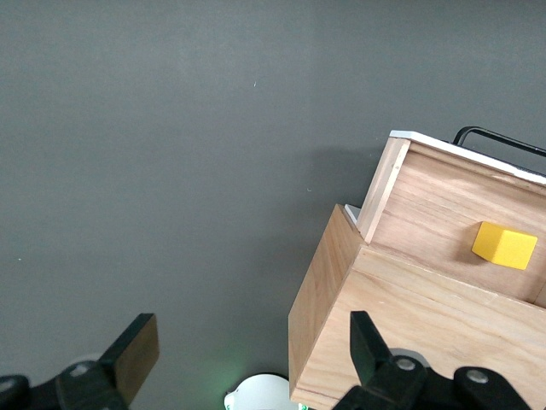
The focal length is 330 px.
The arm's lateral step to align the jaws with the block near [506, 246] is 324 mm to the right.
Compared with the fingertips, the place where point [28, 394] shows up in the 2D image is lower.
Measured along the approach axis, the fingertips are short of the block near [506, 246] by 282 mm.
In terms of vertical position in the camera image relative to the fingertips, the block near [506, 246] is further up.
